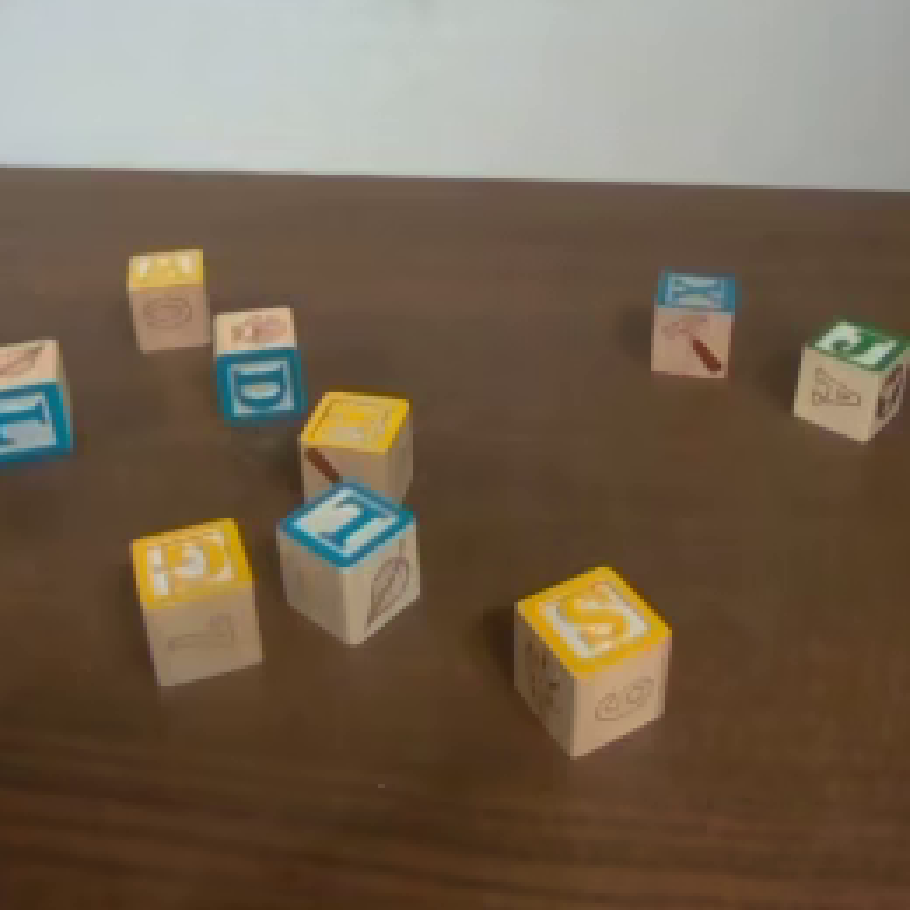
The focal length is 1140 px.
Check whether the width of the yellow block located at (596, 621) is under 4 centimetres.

Yes

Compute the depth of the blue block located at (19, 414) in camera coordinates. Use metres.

0.409 metres

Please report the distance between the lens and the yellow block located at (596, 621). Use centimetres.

30.1 centimetres

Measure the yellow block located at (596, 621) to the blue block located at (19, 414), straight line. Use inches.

9.0 inches

